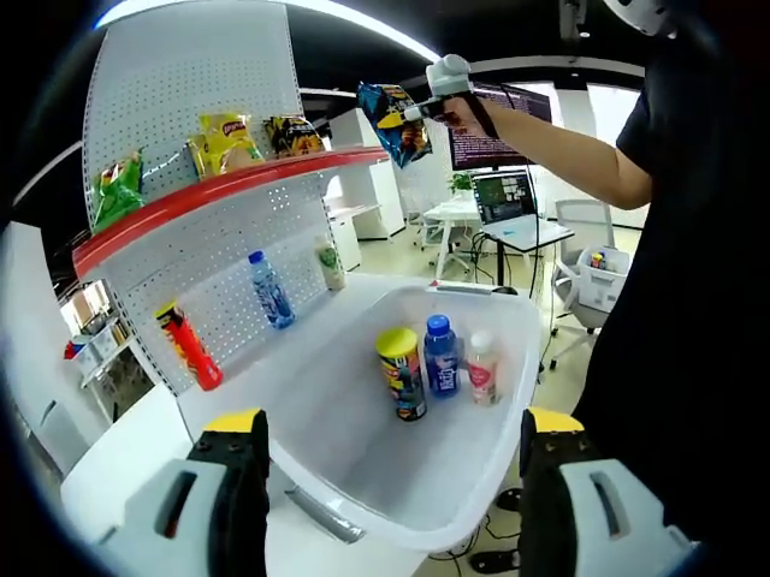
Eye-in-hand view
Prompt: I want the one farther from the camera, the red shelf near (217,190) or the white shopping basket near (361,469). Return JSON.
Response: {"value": "white shopping basket"}

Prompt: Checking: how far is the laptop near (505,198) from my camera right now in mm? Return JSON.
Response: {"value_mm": 976}

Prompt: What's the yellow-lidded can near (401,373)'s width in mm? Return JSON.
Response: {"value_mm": 61}

